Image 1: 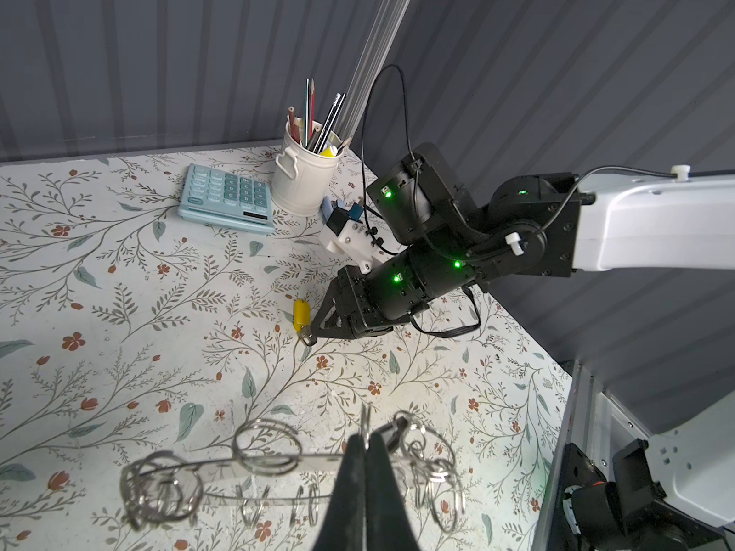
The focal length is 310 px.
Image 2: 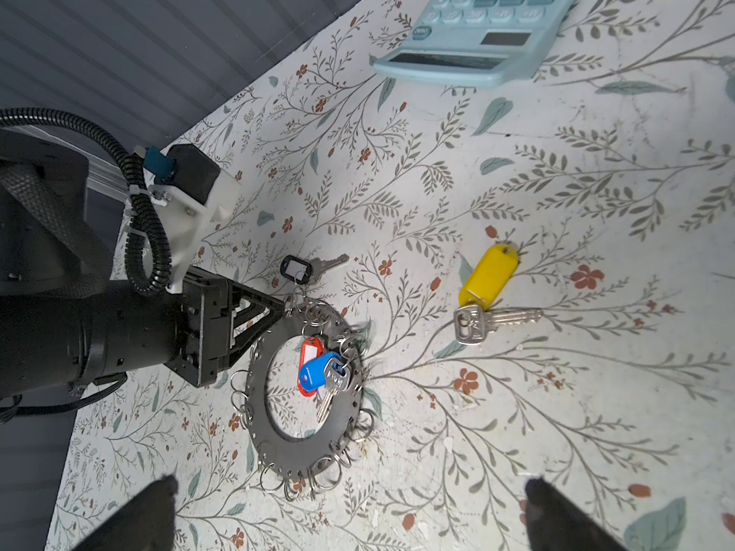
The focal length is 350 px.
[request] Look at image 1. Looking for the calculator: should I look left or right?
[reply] Left.
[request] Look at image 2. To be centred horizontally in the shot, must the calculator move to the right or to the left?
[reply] Left.
